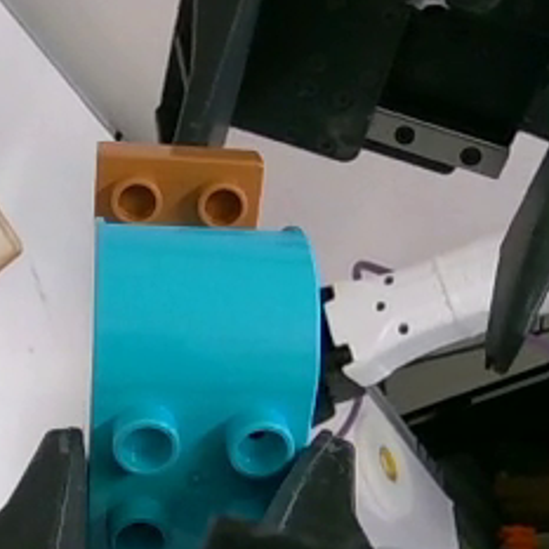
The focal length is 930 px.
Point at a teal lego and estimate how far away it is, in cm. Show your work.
Position in the image: (208, 314)
Endpoints: (92, 405), (311, 412)
Size in the image = √((311 − 92)² + (412 − 405)²) = 219 px
Real size ≈ 3.1 cm
Depth = focal length × real size ÷ size in the image = 930 × 3.1 ÷ 219 = 13.2 cm
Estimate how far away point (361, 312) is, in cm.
61.4
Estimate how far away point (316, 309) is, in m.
0.131
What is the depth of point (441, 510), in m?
1.164
